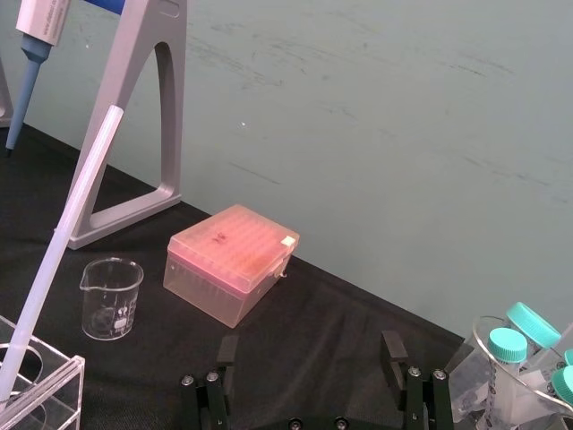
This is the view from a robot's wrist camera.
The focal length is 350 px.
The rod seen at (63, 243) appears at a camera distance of 11.8 cm.
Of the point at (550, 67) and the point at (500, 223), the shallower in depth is the point at (550, 67).
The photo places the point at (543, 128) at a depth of 54.6 cm.
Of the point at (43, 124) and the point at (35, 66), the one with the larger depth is the point at (43, 124).
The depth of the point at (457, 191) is 61.3 cm.
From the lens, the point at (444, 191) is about 62.0 cm away.
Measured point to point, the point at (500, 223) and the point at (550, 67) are 25.0 cm apart.
